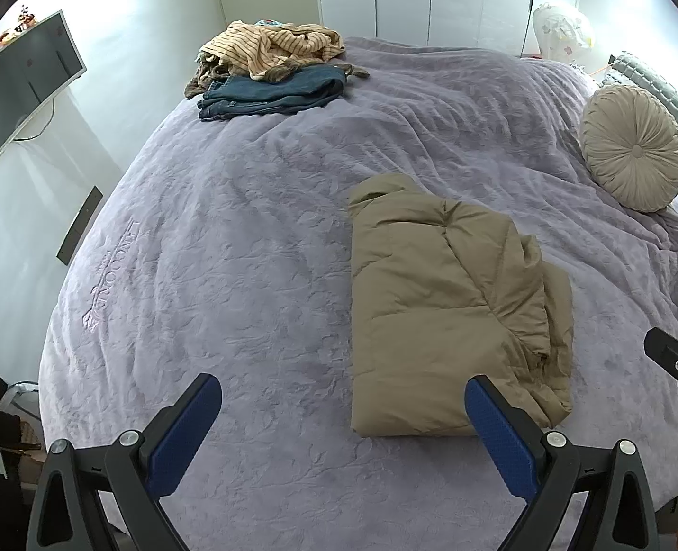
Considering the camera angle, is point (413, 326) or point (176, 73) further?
point (176, 73)

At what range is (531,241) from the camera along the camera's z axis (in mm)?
334

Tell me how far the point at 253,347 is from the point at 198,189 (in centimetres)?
36.7

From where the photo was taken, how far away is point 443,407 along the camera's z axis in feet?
0.882

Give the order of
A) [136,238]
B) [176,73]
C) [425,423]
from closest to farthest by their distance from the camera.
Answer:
[425,423]
[136,238]
[176,73]

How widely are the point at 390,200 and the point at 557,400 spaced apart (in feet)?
1.215

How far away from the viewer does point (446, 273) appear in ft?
1.131

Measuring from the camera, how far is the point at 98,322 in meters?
0.409

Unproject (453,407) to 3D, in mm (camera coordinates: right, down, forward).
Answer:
(120, 136, 267)

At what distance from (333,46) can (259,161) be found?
73.9cm

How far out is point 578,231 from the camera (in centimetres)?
48.6

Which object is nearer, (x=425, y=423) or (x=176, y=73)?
(x=425, y=423)

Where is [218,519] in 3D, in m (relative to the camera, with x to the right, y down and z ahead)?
(-0.163, 0.321, 0.263)

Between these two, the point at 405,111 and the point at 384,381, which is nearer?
the point at 384,381

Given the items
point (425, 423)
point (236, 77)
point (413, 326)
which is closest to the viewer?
point (425, 423)

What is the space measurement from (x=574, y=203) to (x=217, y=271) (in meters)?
0.813

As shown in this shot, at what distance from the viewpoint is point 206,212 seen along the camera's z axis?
0.511 m

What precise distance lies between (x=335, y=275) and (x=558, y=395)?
0.369m

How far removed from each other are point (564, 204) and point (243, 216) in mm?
718

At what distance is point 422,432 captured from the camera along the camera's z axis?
10.37 inches

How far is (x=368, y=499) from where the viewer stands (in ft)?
0.921

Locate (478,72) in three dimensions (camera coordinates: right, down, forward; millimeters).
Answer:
(409, -609, 640)

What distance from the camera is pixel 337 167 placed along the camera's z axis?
0.542m
